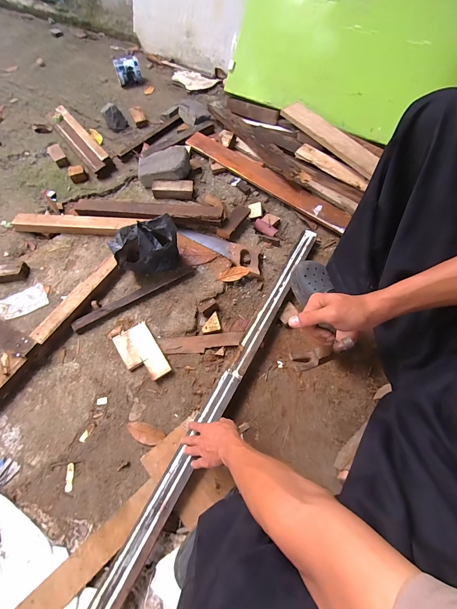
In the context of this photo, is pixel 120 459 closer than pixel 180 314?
Yes

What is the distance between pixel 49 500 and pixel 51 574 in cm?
13.3

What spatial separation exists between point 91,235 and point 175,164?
0.41 meters

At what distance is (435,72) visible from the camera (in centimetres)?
103.9

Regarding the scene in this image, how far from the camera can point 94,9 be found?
1.74 meters

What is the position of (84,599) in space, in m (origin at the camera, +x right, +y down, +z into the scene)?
(-0.281, 0.576, 0.544)

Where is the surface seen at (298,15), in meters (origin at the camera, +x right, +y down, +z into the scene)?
(0.282, -1.168, 1.129)

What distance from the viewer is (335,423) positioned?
0.72 meters

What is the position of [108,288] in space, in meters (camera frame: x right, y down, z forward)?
(-0.380, -0.050, 0.883)

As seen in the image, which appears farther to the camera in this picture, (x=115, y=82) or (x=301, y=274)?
(x=115, y=82)

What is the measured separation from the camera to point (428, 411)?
0.37m

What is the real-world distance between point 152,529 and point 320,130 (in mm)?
1337

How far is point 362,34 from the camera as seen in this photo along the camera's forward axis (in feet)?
3.43

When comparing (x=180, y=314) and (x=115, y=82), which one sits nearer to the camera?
(x=180, y=314)

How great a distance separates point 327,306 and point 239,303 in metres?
0.53

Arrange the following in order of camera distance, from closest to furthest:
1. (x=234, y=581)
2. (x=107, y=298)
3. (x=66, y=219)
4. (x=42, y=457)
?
(x=234, y=581) < (x=42, y=457) < (x=107, y=298) < (x=66, y=219)

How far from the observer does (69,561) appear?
22.72 inches

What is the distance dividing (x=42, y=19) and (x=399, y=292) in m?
2.80

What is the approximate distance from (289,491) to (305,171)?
1035 mm

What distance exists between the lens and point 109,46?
168.1 cm

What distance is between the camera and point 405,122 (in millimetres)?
373

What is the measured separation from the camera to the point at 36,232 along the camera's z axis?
102.4 centimetres

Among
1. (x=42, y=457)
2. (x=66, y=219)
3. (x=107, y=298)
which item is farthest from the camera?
(x=66, y=219)
